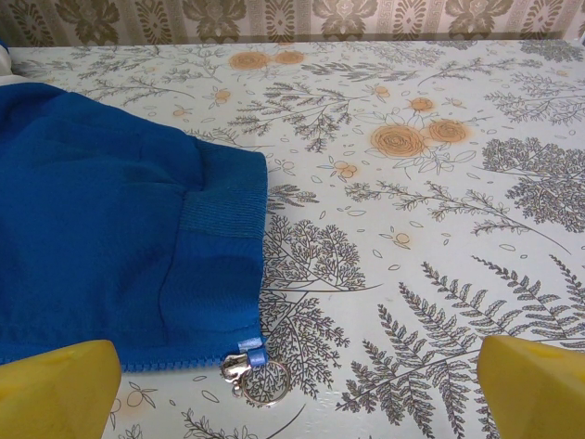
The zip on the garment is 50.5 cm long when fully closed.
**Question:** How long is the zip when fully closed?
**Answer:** The zip is 50.5 cm long when fully closed.

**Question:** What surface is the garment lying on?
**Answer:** A table with a plant-patterned covering

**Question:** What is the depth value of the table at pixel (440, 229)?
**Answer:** 8.4 inches

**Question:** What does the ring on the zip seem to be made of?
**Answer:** The ring seems to be made of metal.

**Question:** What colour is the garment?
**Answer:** Blue

